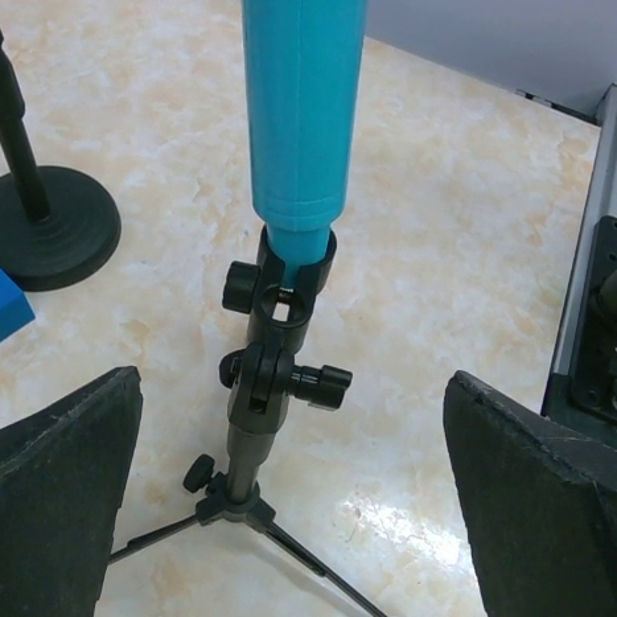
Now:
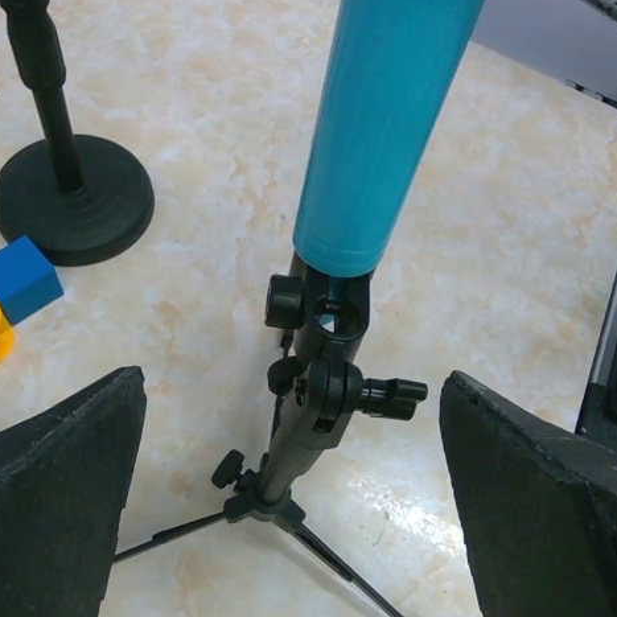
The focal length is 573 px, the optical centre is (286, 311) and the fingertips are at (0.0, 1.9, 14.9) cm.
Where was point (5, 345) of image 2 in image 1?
out of view
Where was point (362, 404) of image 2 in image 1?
[293, 388]
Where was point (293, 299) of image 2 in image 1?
[247, 285]
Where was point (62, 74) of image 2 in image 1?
[21, 107]
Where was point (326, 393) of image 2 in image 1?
[257, 372]
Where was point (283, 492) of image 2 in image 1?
[249, 488]
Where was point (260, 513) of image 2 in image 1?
[231, 513]
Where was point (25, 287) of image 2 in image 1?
out of view
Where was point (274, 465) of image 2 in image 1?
[235, 460]
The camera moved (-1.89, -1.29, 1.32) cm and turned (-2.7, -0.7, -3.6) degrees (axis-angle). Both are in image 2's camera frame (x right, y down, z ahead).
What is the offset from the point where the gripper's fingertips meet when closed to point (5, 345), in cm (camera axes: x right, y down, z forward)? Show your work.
Match in image 1: out of view, so can't triangulate
Estimated depth ≈ 34.8 cm
Right of the camera = (x - centre x) * depth / focal length = (5 - 286) * 34.8 / 573 = -17.1 cm
Down from the camera = (y - centre y) * depth / focal length = (345 - 311) * 34.8 / 573 = 2.1 cm
From the fingertips = (right, down, depth) - fingertips = (-17.1, 2.1, 34.8) - (0.0, 1.9, 14.9) = (-17.1, 0.2, 19.9) cm
Is that point where the fingertips would close? no
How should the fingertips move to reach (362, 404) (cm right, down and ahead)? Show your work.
Match in image 1: (293, 388)
Lens distortion: small
Corrected for the turn = (293, 388) rotated by (2.7, 0.7, 3.6) degrees = (296, 361)
Parallax in x = 296 - 362 = -66 px
Pixels from centre = 296 - 286 = 10 px
Depth = (focal length * move right - pixels from centre * move ahead) / parallax = (573 * (-1.89) - 10 * 1.32) / (-66) = (-1082.97 - 13.2) / (-66) = -1096.17 / (-66) = 16.6 cm
Right of the camera = (x - centre x) * depth / focal length = (362 - 286) * 16.6 / 573 = 2.2 cm
Down from the camera = (y - centre y) * depth / focal length = (404 - 311) * 16.6 / 573 = 2.7 cm
From the fingertips = (right, down, depth) - fingertips = (2.2, 2.7, 16.6) - (0.0, 1.9, 14.9) = (2.2, 0.8, 1.7) cm
Is that point where the fingertips would close? maybe
